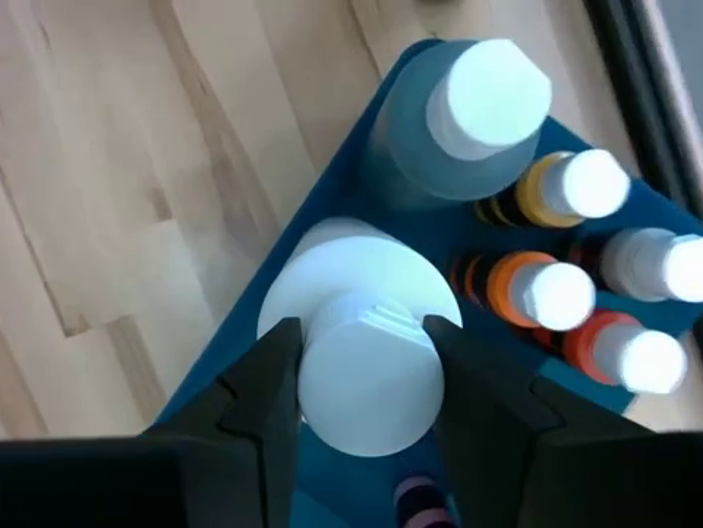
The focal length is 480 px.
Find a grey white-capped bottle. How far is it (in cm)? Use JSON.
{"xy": [451, 145], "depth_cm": 13.5}
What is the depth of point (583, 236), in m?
0.248
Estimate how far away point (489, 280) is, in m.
0.221
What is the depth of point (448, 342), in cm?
9.2
